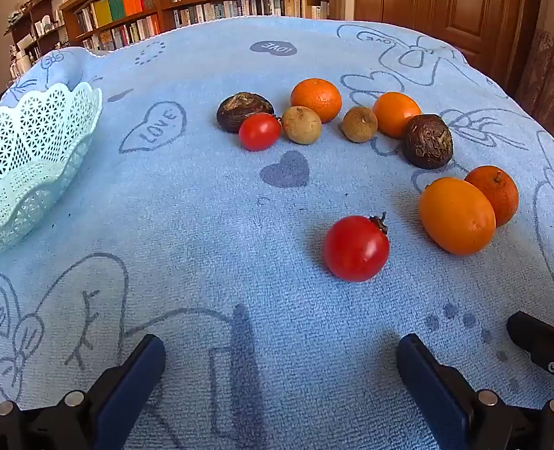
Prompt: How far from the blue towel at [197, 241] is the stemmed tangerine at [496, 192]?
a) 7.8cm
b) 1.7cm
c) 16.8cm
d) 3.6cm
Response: c) 16.8cm

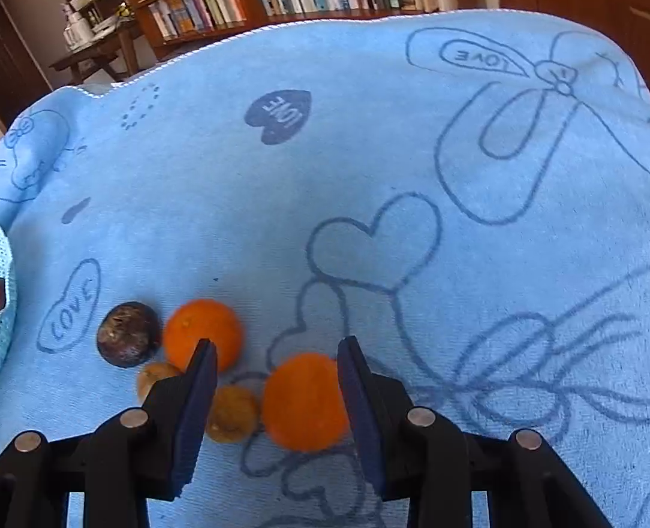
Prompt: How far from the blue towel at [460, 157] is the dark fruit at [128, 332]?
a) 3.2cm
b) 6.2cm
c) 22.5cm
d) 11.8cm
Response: c) 22.5cm

